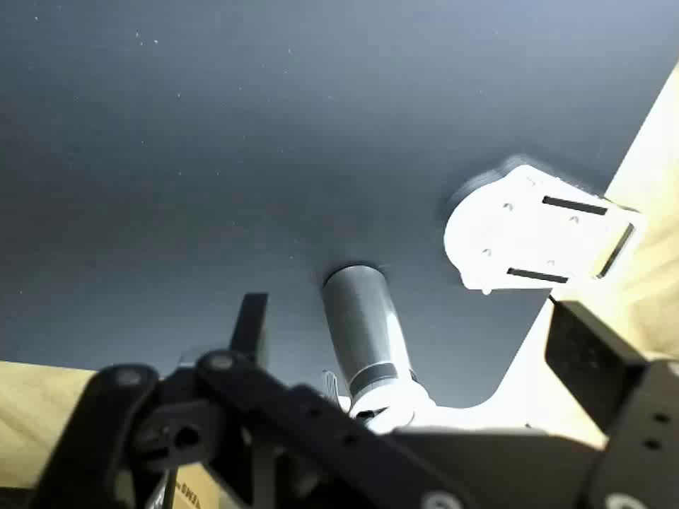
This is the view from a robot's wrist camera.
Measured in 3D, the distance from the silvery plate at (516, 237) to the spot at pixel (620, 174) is 42.9 inches.
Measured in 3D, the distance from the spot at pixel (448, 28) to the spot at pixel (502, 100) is 4.4 inches.
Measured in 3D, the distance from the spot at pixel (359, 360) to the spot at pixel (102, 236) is 14.3 inches.
